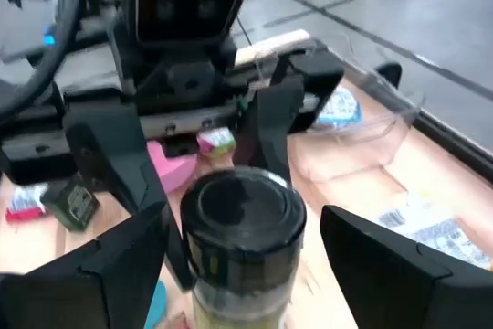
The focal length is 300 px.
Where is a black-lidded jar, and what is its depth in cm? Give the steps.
Position in the image: (241, 206)
Endpoints: (186, 248), (299, 248)
Size in the image = 299 - 186 = 113 px
True size ≈ 3.7 cm
Depth = focal length × true size / size in the image = 300 × 3.7 / 113 = 9.8 cm
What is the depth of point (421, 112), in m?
0.48
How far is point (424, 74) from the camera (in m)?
1.98
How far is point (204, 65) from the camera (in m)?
0.14
